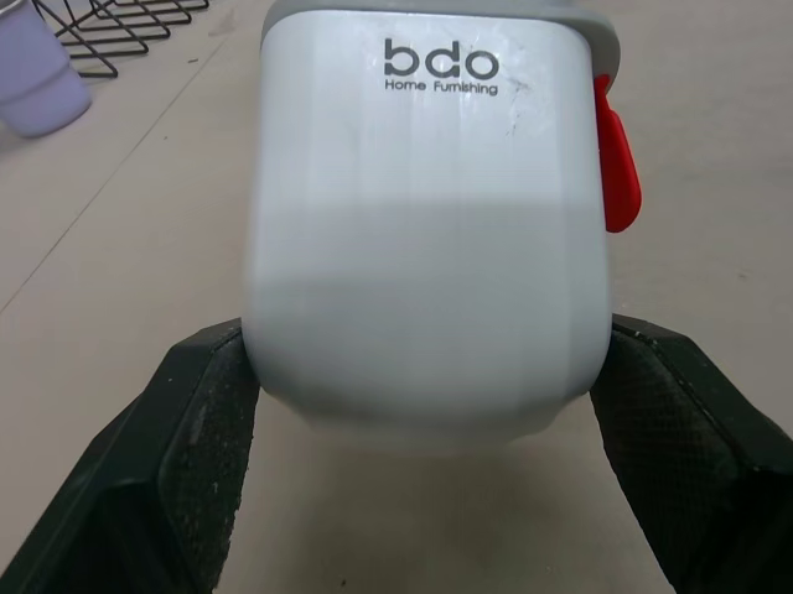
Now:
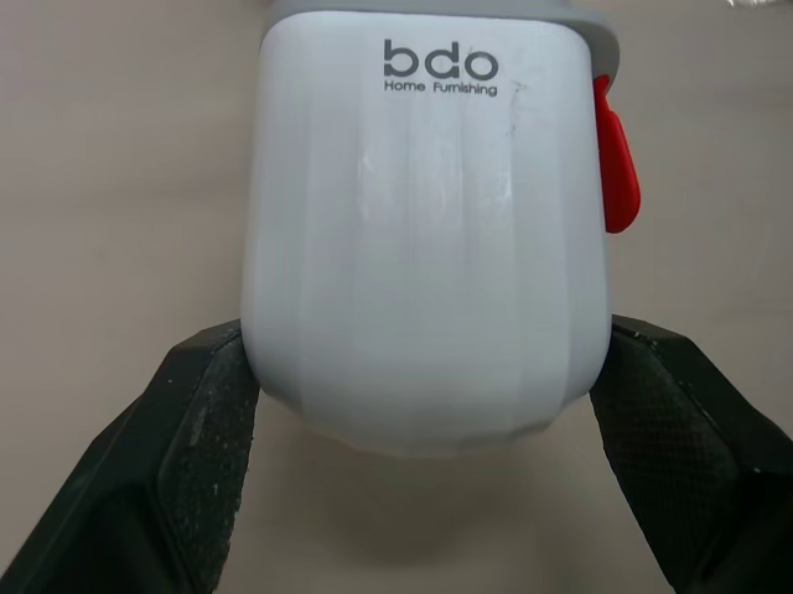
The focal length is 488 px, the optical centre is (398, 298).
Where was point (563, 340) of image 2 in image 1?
moved
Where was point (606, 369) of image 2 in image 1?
on the gripper
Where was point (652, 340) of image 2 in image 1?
on the gripper
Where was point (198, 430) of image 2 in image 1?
on the gripper
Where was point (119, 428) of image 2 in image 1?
on the gripper
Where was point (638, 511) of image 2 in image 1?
on the gripper
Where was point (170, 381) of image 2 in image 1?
on the gripper
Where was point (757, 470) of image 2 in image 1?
on the gripper
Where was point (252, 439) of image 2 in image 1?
on the gripper
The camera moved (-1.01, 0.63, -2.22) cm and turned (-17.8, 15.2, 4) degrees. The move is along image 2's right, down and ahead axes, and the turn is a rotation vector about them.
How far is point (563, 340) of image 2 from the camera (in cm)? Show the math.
Match in image 1: it moved, so can't triangulate
Depth by eye ≈ 7.2 cm
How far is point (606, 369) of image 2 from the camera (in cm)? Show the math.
Match in image 1: it moves with the camera, so can't triangulate
Depth by eye ≈ 8.7 cm
